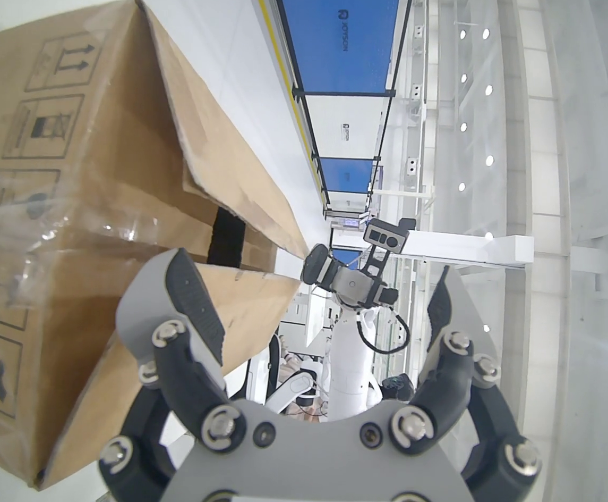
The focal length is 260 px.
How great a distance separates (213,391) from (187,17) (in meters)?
1.710

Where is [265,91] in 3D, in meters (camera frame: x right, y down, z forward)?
(-0.342, -1.420, 2.264)

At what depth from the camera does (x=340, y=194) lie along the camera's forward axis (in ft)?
18.770

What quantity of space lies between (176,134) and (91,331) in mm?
122

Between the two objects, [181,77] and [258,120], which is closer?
[181,77]

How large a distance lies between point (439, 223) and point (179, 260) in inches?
271.03

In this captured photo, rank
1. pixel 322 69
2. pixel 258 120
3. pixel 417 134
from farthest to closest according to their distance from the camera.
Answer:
pixel 417 134
pixel 322 69
pixel 258 120

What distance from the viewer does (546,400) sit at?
11.427 feet

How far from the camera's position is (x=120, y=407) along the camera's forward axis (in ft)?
0.452

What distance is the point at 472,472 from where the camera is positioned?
0.195ft

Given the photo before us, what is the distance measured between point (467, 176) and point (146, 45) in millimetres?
7152

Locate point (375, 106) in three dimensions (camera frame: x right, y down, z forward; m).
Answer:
(0.865, -1.772, 3.050)

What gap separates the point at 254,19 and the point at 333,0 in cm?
66.8

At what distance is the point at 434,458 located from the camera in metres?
0.051

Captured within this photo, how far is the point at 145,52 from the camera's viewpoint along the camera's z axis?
134 millimetres

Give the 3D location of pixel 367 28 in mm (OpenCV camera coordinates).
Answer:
(543, -1950, 2137)

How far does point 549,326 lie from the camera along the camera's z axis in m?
3.661

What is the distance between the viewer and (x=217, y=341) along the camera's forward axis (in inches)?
3.92

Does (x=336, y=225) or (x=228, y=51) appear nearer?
(x=228, y=51)

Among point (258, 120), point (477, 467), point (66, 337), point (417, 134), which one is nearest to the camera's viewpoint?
point (477, 467)

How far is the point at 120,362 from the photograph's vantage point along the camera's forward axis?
0.131 m

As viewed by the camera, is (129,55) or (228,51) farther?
(228,51)

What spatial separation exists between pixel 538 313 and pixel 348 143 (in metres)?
4.107
